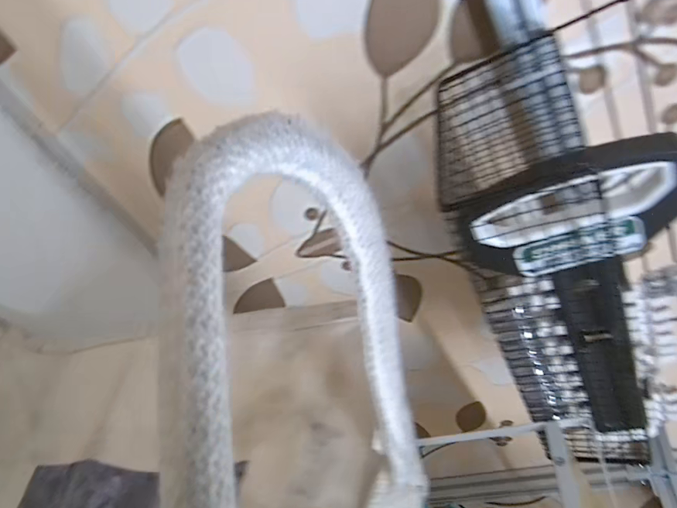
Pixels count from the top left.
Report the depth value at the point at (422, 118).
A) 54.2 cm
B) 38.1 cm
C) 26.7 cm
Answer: A)
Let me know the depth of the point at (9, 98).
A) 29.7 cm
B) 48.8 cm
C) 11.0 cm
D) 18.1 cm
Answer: B)
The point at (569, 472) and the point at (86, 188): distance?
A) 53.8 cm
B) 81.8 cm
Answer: A)
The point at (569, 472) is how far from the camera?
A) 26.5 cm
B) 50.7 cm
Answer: B)
